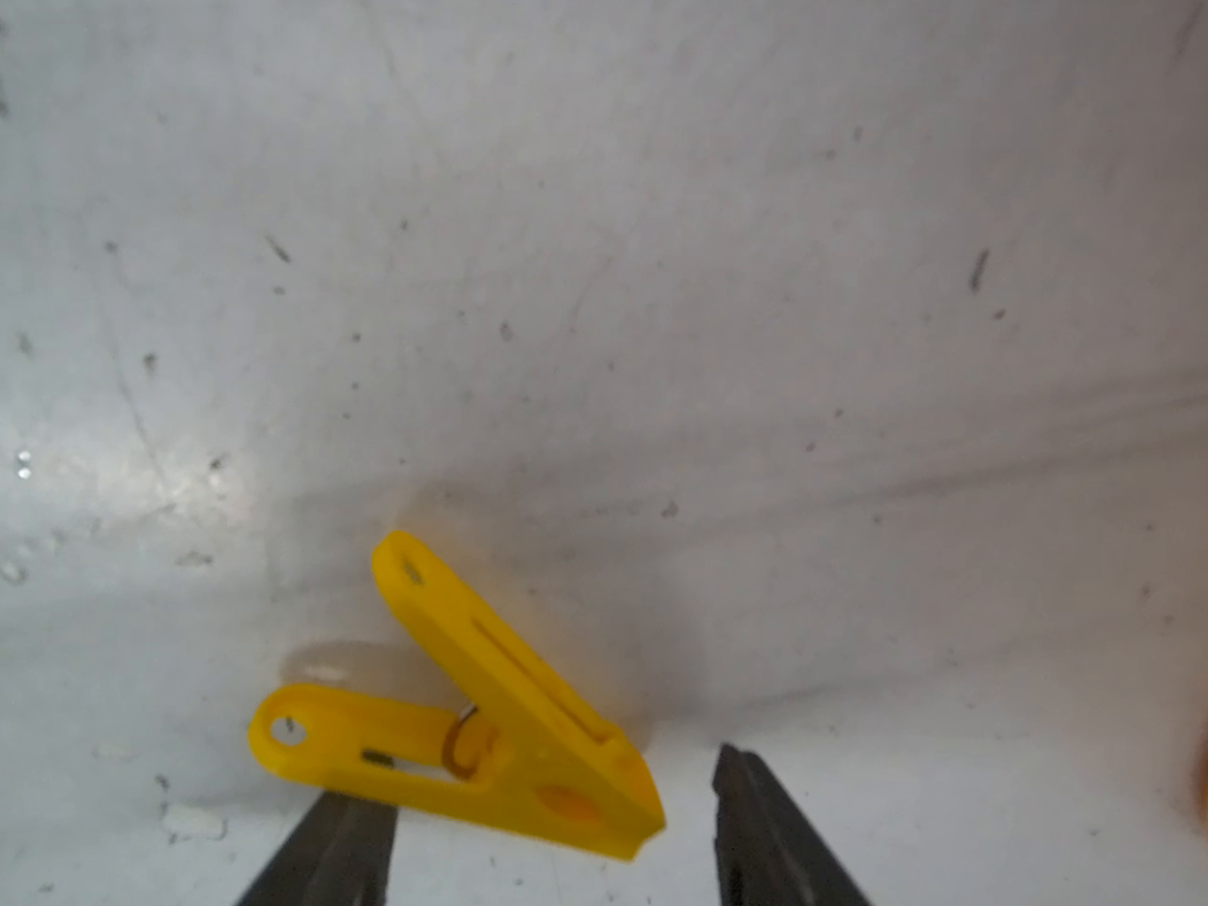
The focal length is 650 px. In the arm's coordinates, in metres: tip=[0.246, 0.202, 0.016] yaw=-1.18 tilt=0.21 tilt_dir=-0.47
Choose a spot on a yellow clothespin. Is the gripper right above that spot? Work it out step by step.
Yellow clothespin: pixel (454, 723)
Spot straight below the gripper: (562, 790)
Offset right in the picture ≈ -0.015 m
Offset up in the picture ≈ 0.014 m
Picture right, in the arm's axes = (cos(yaw), sin(yaw)) = (cos(-1.18), sin(-1.18)) = (0.381, -0.925)
Picture up, in the arm's axes = (-sin(yaw), cos(yaw)) = (0.925, 0.381)
Move = offset right · picture right + offset up · picture up = -0.015 · (0.381, -0.925) + 0.014 · (0.925, 0.381) = (0.007, 0.019) m
Goal = tip + move = (0.246, 0.202) + (0.007, 0.019) = (0.253, 0.221) m
Length of the move = √(0.007² + 0.019²) = 0.02025 m
Lined up (within 0.02 m)? 0.02025 ≥ 0.02, so no
